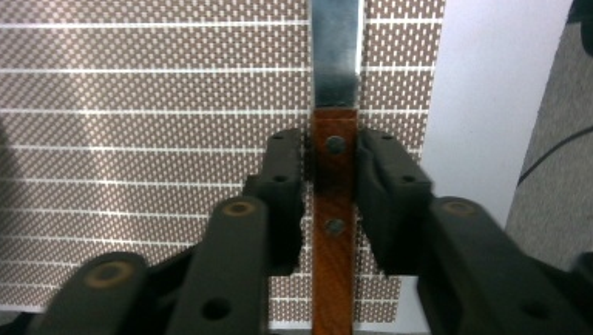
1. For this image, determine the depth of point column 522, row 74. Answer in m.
Approx. 0.101 meters.
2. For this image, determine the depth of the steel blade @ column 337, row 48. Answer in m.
Approx. 0.095 meters.
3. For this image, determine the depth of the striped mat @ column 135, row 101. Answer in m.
Approx. 0.113 meters.
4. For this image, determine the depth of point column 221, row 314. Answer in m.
Approx. 0.048 meters.
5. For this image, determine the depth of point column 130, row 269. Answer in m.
Approx. 0.056 meters.
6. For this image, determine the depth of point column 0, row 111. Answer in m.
Approx. 0.119 meters.
